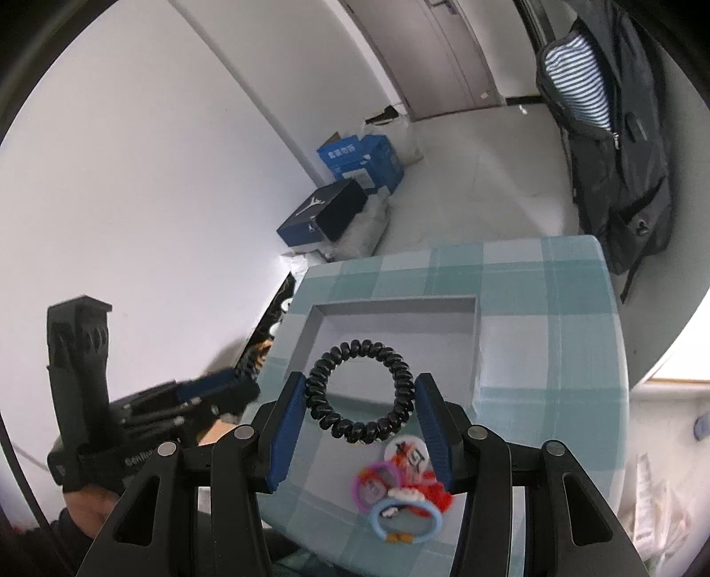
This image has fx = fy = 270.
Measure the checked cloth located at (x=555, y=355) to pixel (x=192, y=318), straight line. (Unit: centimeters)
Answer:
Roughly 105.1 centimeters
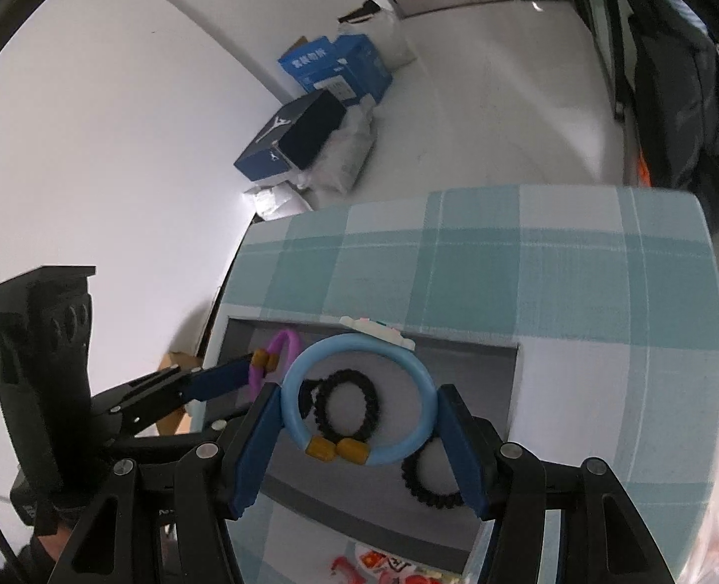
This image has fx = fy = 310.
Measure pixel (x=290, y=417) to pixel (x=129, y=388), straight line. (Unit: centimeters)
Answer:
Roughly 13.4 centimeters
